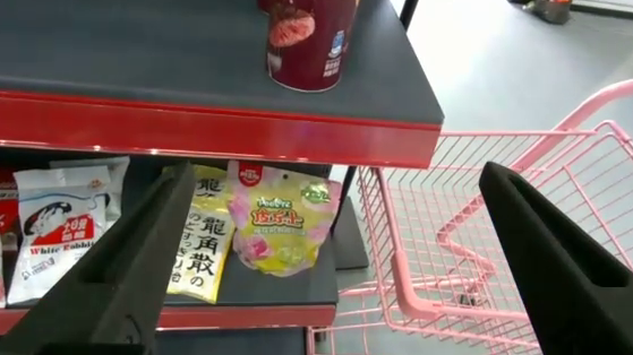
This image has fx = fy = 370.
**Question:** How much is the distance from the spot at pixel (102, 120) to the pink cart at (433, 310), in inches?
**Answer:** 15 inches

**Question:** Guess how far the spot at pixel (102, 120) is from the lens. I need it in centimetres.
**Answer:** 26 centimetres

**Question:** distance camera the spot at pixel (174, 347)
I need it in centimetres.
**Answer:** 89 centimetres

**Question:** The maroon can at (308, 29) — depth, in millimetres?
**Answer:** 267 millimetres

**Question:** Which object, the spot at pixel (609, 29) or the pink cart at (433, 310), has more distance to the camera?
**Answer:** the spot at pixel (609, 29)

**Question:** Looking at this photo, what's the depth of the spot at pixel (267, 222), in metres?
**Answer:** 0.57 metres

